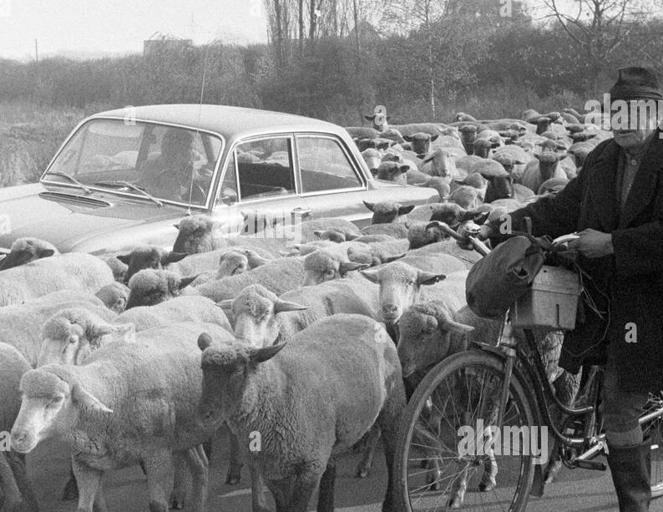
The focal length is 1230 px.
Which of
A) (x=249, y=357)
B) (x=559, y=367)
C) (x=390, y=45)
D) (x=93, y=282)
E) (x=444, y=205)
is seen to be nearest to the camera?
(x=249, y=357)

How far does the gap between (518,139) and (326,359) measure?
1794 cm

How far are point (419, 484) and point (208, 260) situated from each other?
10.6 feet

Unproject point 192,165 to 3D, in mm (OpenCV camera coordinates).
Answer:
(-1171, -761, 10359)

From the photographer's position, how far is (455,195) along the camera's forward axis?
12.7m

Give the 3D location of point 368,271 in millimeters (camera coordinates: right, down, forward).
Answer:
(240, 97, 8025)

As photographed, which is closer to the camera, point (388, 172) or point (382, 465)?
point (382, 465)

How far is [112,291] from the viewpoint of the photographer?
26.7 ft

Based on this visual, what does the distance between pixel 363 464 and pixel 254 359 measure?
76.5 inches

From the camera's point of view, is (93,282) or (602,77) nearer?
(93,282)

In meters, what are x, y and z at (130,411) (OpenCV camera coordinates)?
(-0.99, 0.77, 6.04)

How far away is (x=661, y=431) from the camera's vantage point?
24.3ft

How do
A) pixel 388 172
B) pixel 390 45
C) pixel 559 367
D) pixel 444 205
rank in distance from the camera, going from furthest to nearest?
pixel 390 45 → pixel 388 172 → pixel 444 205 → pixel 559 367

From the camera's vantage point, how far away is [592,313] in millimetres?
6095

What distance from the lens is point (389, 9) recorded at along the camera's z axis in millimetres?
46151

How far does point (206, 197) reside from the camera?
10.2m

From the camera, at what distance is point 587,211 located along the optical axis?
240 inches

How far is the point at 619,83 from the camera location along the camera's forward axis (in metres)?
5.96

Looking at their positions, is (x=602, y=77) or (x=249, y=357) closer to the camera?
(x=249, y=357)

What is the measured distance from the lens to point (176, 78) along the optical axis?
37.8 m

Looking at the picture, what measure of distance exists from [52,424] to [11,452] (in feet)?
3.56

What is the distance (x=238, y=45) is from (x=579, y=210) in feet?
156

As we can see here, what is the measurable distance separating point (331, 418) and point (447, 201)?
253 inches
